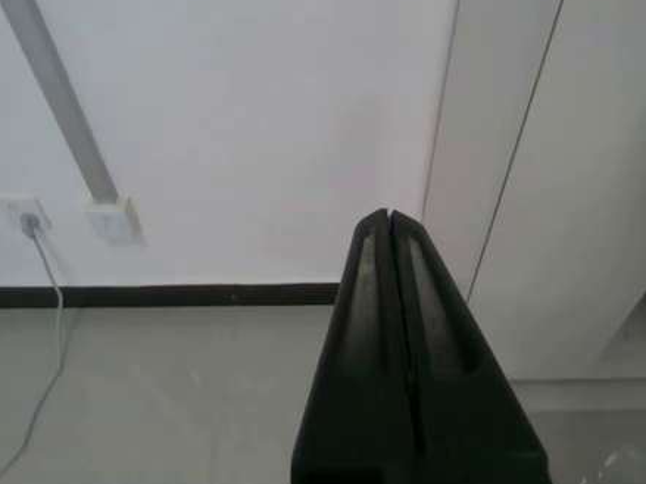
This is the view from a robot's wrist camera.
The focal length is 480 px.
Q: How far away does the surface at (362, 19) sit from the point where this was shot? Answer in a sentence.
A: The surface at (362, 19) sits about 61.5 cm away.
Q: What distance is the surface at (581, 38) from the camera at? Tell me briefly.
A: Looks like 34.7 cm.
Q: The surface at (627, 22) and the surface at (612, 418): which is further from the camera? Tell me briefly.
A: Farther: the surface at (612, 418)
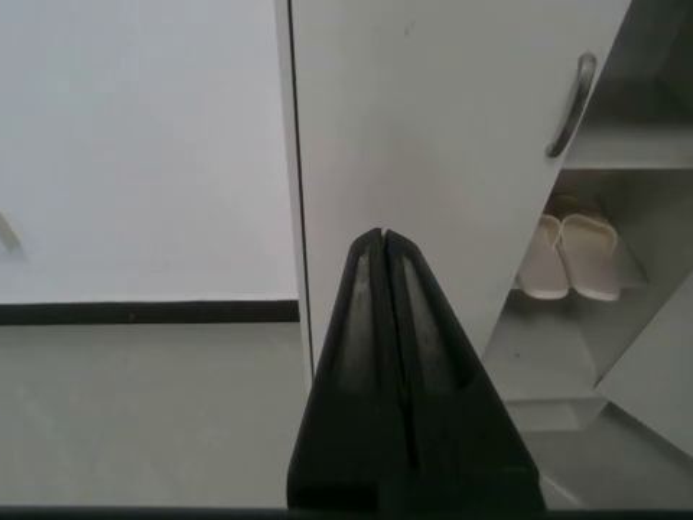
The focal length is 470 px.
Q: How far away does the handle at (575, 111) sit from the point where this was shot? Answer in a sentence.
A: The handle at (575, 111) sits about 36.9 cm away.
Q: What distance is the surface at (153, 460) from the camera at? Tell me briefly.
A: Looks like 79.3 cm.
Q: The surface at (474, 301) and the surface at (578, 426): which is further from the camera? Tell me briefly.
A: Farther: the surface at (578, 426)
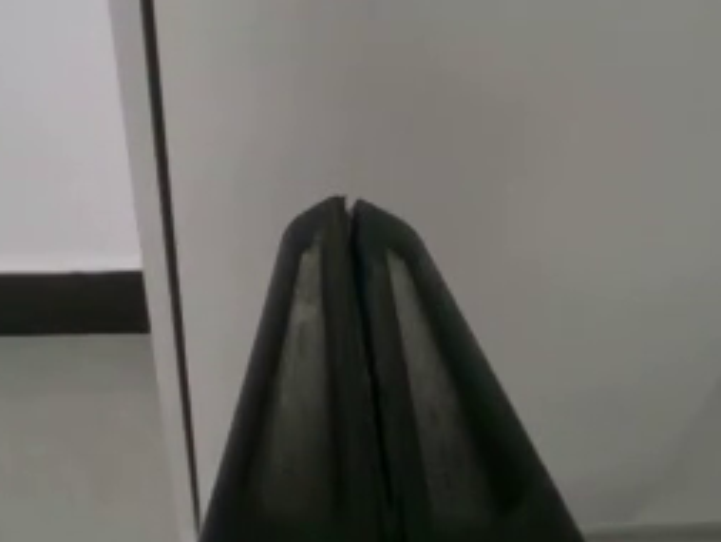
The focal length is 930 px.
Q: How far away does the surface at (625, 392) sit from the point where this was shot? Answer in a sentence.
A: The surface at (625, 392) sits about 41.5 cm away.
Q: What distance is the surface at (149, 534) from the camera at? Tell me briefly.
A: Looks like 62.0 cm.
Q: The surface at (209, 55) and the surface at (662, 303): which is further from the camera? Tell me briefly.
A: Farther: the surface at (662, 303)
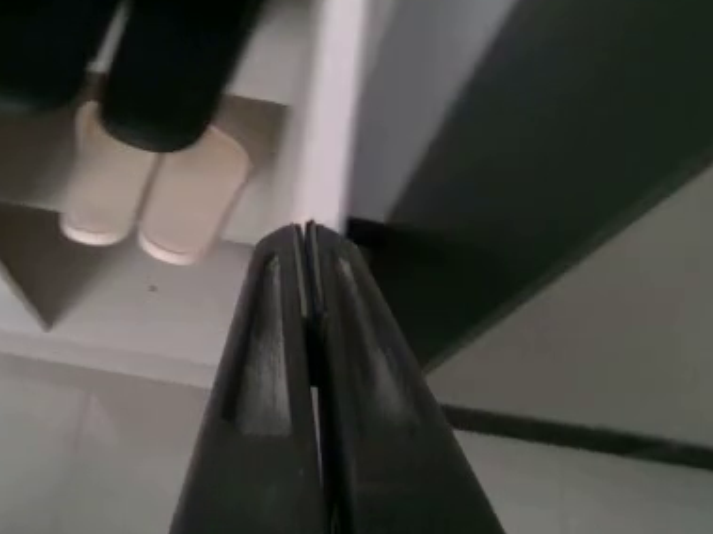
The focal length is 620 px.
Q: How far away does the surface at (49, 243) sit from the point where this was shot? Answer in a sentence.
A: The surface at (49, 243) sits about 83.1 cm away.
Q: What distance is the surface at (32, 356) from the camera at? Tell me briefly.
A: Looks like 82.9 cm.
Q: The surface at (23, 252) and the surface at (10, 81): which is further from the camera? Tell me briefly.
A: Farther: the surface at (23, 252)
